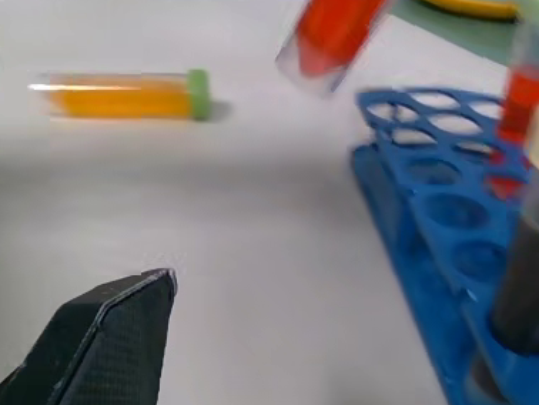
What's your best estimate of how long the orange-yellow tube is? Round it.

approx. 4 inches

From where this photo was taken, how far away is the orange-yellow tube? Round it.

approx. 15 inches

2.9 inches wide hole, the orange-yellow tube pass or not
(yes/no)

yes

